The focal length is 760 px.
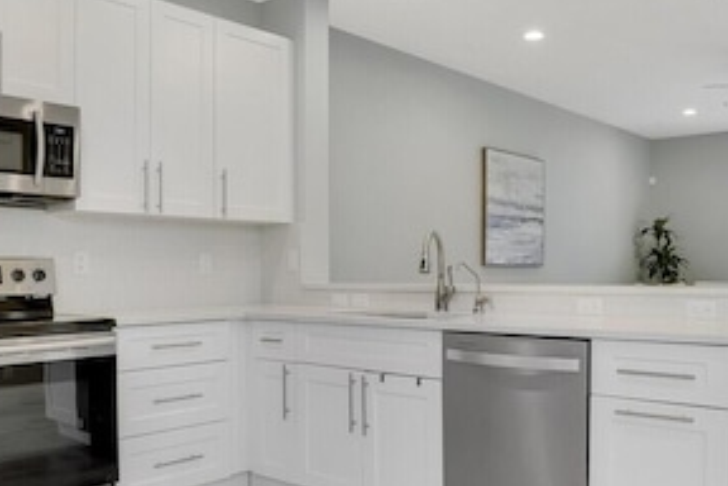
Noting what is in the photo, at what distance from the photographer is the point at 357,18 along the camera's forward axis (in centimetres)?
505

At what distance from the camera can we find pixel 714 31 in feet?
17.0

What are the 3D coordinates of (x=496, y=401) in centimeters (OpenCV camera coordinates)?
(51, 60, 281)

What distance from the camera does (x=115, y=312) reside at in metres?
3.92

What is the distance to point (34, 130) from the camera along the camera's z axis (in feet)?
11.1

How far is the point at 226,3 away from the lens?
15.0ft

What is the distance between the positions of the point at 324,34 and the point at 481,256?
8.68 ft

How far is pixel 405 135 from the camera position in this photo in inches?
227

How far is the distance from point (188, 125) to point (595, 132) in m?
5.63

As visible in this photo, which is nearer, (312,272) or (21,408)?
(21,408)

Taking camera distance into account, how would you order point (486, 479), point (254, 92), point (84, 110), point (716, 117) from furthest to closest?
point (716, 117) > point (254, 92) > point (84, 110) > point (486, 479)

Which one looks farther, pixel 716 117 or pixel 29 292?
pixel 716 117

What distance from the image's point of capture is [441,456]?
9.83 feet

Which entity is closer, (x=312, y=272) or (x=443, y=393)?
(x=443, y=393)

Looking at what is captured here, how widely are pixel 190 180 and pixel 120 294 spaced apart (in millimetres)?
691

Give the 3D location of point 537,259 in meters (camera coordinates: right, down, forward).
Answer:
(1.68, 0.17, 7.19)

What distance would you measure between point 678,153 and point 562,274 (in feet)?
9.59

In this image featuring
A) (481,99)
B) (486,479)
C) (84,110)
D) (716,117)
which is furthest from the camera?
(716,117)

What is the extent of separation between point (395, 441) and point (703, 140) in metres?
7.53

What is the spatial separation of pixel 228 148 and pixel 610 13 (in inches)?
103

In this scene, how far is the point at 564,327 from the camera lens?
107 inches

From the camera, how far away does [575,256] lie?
7936 millimetres

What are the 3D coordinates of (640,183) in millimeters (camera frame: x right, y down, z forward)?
(3504, -738, 9394)
